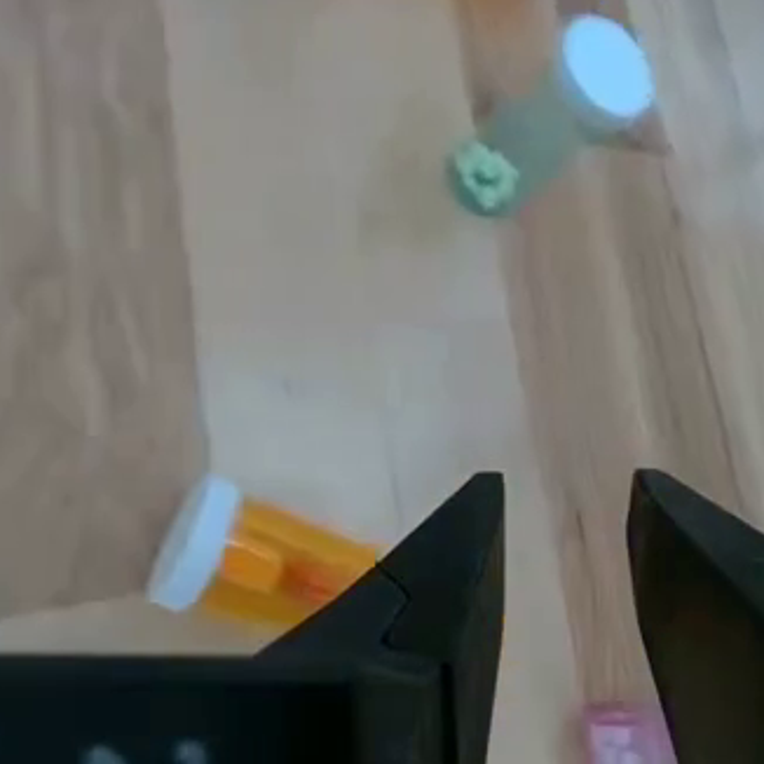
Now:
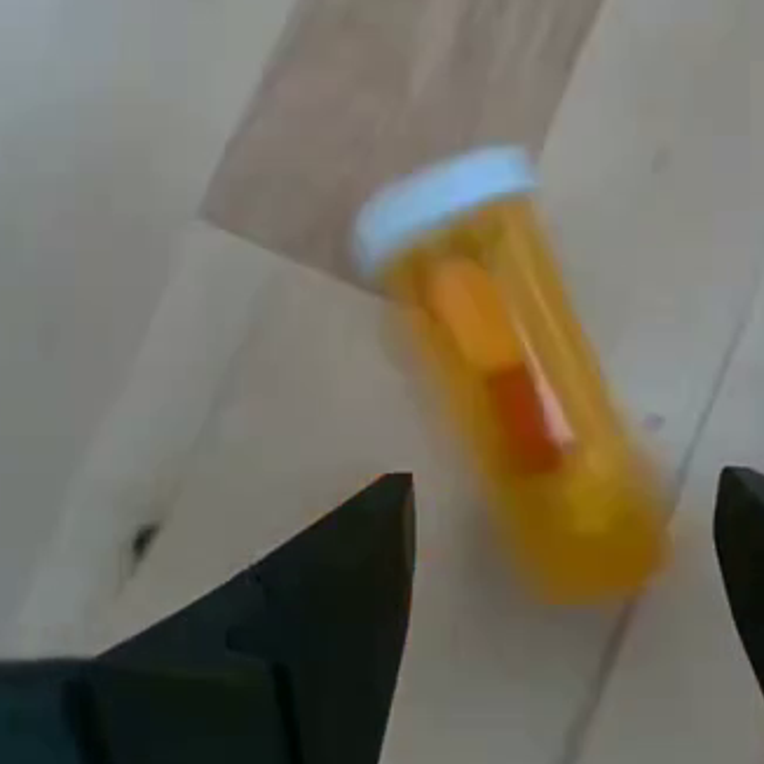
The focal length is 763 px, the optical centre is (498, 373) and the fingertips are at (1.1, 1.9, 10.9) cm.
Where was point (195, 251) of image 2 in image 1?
out of view
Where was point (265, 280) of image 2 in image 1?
[58, 631]
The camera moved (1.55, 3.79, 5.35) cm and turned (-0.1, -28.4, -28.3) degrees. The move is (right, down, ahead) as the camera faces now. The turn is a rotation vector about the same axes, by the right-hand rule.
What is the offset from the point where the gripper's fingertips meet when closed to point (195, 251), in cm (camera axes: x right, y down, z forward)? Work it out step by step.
Match in image 1: out of view, so can't triangulate
Depth by eye ≈ 12.1 cm
Right of the camera = (x - centre x) * depth / focal length = (195 - 498) * 12.1 / 763 = -4.8 cm
Down from the camera = (y - centre y) * depth / focal length = (251 - 373) * 12.1 / 763 = -1.9 cm
From the fingertips = (right, down, depth) - fingertips = (-4.8, -1.9, 12.1) - (1.1, 1.9, 10.9) = (-5.9, -3.8, 1.2) cm
Would the fingertips close on that exact spot? no
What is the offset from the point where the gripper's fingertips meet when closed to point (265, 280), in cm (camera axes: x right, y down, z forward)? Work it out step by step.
Match in image 1: (58, 631)
Lens distortion: small
Corrected for the turn = (58, 631) rotated by (0.1, 28.4, 28.3) degrees = (409, 471)
Shift in y = 471 - 280 = 191 px
Pixels from centre = 471 - 373 = 98 px
Depth = (focal length * move down - pixels from centre * move ahead) / shift = (763 * 3.79 - 98 * 5.35) / 191 = (2891.77 - 524.3) / 191 = 2367.47 / 191 = 12.4 cm
Right of the camera = (x - centre x) * depth / focal length = (265 - 498) * 12.4 / 763 = -3.8 cm
Down from the camera = (y - centre y) * depth / focal length = (280 - 373) * 12.4 / 763 = -1.5 cm
From the fingertips = (right, down, depth) - fingertips = (-3.8, -1.5, 12.4) - (1.1, 1.9, 10.9) = (-4.9, -3.4, 1.5) cm
Would the fingertips close on that exact spot? no
